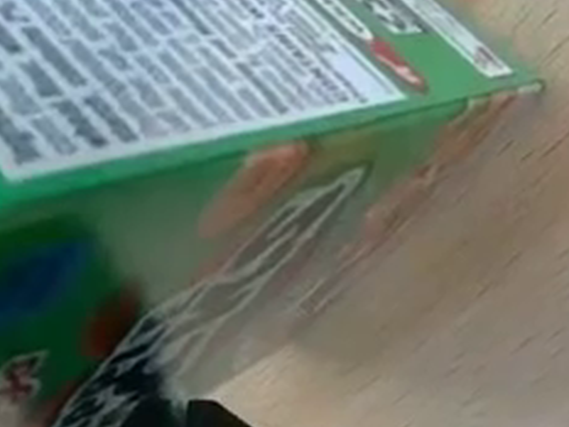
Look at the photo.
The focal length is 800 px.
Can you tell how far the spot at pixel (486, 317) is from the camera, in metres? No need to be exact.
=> 0.15
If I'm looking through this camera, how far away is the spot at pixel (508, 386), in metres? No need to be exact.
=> 0.15
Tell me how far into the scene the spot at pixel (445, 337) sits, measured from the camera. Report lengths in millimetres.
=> 154
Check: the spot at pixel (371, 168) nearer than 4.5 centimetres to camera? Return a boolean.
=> false
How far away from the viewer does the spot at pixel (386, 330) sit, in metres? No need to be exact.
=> 0.16
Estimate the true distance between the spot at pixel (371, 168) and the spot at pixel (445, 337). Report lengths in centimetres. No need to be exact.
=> 7
